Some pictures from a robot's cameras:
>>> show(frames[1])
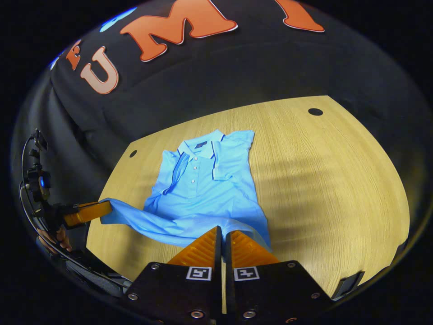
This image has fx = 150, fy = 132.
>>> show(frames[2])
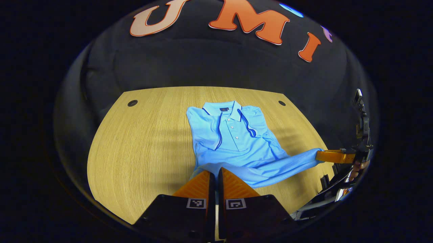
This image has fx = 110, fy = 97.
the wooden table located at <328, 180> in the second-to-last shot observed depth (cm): 22.6
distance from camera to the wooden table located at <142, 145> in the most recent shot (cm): 28.6
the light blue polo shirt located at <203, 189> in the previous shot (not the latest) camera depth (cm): 32.8
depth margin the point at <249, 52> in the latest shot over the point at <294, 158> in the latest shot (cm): 16.9
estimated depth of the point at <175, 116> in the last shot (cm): 40.0
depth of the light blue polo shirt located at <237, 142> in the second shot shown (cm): 35.0
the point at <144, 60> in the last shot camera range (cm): 35.6
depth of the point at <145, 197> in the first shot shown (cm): 39.2
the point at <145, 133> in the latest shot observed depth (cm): 31.8
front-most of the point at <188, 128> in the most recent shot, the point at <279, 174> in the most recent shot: point at <279, 174> in the most recent shot
